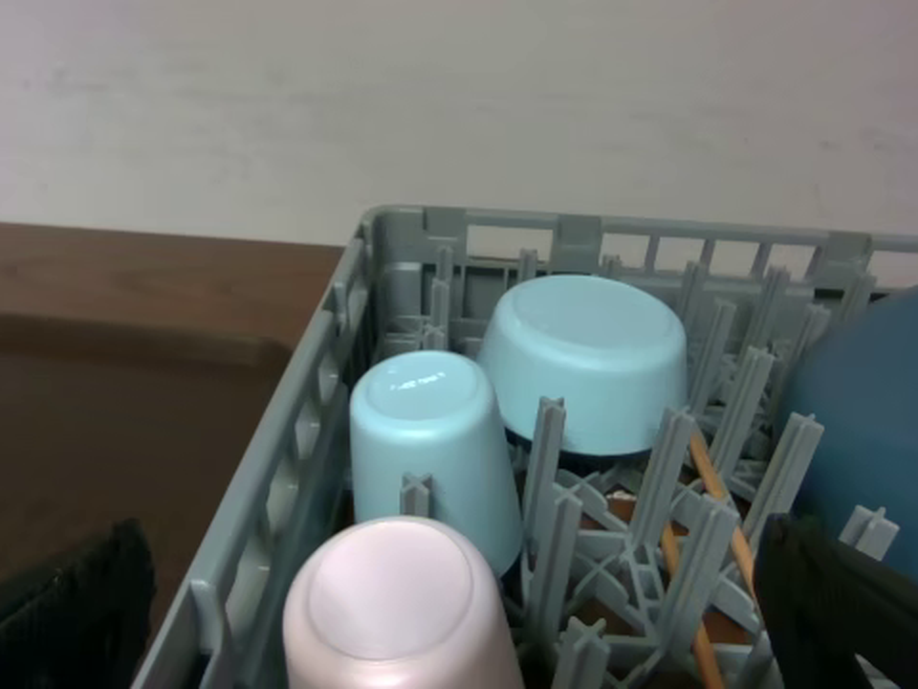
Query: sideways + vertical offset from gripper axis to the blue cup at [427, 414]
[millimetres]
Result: left 5 mm, down 47 mm
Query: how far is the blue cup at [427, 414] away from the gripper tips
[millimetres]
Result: 132 mm
